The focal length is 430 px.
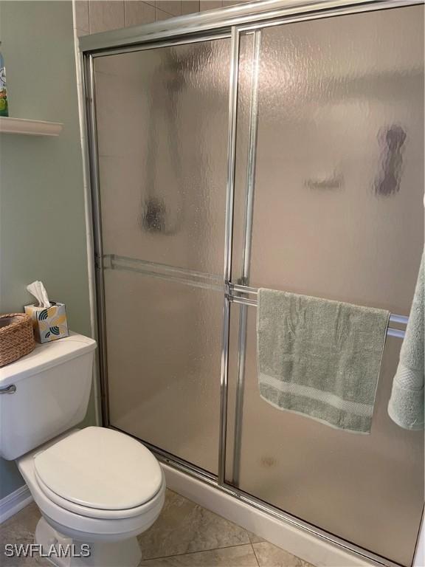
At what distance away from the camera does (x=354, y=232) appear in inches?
50.6

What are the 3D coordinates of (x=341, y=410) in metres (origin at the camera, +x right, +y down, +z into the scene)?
(0.41, 0.40, 1.37)

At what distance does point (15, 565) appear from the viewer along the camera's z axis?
158cm

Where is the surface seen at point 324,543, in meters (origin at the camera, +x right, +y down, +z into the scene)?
(0.41, 0.95, 1.58)

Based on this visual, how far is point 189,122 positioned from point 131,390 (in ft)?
3.98

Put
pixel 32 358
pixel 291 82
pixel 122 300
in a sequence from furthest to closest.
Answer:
pixel 122 300, pixel 32 358, pixel 291 82

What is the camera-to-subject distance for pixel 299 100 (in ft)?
4.26

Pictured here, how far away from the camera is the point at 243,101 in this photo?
4.59ft

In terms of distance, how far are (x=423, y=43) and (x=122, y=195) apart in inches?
46.3

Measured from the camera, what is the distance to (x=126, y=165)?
1755mm

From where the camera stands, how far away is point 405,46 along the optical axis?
3.66 feet

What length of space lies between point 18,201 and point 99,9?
86 centimetres

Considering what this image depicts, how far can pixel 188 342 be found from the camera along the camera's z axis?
5.77ft

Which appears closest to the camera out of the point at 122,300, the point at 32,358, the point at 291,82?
the point at 291,82

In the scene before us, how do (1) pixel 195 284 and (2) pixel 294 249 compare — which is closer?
(2) pixel 294 249

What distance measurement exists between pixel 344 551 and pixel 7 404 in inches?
50.7

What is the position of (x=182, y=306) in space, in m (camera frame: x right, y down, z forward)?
(-0.12, 0.09, 1.73)

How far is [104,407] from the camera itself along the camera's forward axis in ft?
7.06

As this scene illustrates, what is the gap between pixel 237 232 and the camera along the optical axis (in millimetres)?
1505

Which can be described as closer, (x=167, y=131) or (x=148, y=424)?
(x=167, y=131)

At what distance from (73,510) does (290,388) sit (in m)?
0.77

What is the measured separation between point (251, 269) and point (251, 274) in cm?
2

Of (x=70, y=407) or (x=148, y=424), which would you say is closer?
(x=70, y=407)
